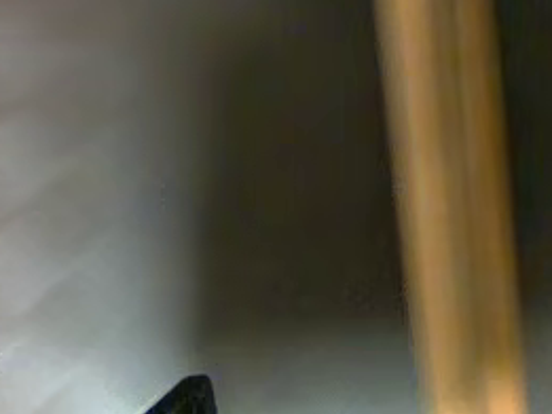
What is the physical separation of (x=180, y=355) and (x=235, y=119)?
0.132 ft

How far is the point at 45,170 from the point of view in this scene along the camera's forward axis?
4.67 inches

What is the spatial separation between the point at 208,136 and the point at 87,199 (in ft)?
0.07

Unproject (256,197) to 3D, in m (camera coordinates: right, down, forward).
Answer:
(-0.003, -0.002, 0.115)

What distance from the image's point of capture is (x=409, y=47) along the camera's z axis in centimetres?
10.3

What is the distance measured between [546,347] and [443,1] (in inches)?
2.37

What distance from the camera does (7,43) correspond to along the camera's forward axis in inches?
4.62

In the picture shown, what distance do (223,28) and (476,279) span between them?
0.06 metres

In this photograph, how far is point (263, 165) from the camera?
115mm

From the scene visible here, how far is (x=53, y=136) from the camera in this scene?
0.387ft

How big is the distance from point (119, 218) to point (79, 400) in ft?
0.10

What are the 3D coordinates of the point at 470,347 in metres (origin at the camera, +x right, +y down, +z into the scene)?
(0.031, 0.022, 0.107)

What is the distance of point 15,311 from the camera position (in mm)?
121

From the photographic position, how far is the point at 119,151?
11.7cm

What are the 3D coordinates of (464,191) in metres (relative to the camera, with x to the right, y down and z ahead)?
(0.030, -0.002, 0.105)

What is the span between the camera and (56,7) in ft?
0.38

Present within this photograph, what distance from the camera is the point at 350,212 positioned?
0.11 meters
